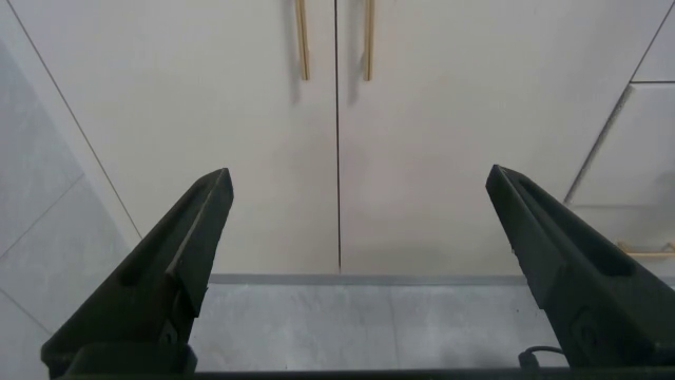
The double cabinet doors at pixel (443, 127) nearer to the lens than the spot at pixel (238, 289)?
Yep
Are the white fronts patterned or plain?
They are plain, with no printed pattern.
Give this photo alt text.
A black two-fingered gripper points toward closed white cabinet doors with gold handles above a grey floor.
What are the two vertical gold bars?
Door handles
